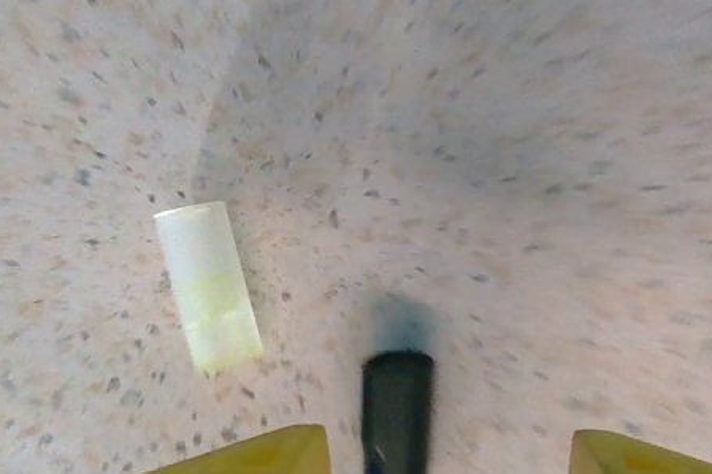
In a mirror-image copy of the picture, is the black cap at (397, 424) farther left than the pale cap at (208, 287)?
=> Yes
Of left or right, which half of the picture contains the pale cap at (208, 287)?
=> Left
